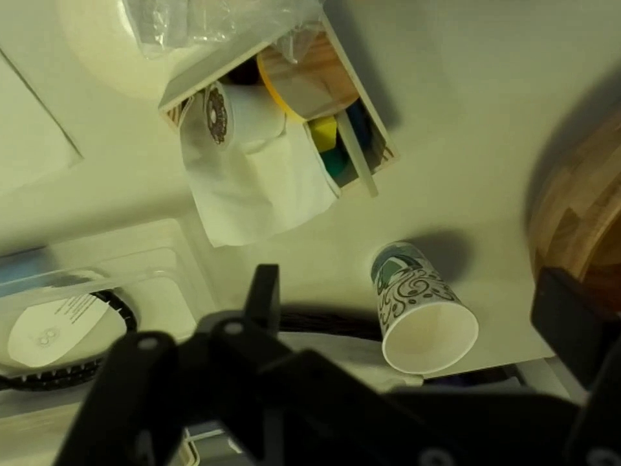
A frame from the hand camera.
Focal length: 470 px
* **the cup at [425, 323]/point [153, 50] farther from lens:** The cup at [425, 323].
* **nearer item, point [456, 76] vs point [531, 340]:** Point [456, 76].
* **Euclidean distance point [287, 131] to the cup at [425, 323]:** 0.226 meters.
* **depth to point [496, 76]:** 0.410 meters.
